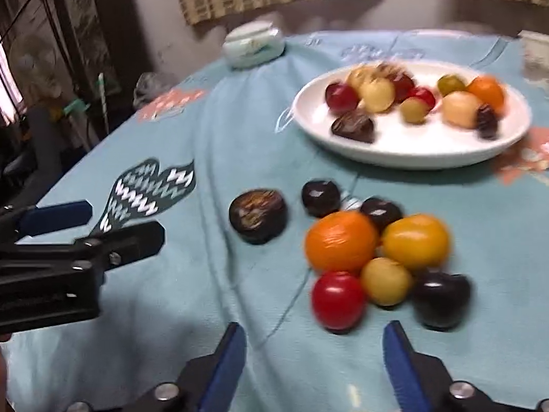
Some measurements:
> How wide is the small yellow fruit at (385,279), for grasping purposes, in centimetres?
2.8
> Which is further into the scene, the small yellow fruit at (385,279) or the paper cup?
paper cup
